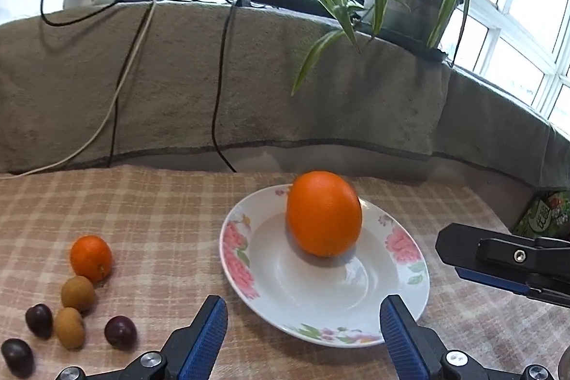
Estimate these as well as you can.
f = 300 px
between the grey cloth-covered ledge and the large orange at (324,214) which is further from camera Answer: the grey cloth-covered ledge
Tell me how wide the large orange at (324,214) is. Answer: 6.4 cm
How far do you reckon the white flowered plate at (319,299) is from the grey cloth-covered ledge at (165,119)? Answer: 26.2 cm
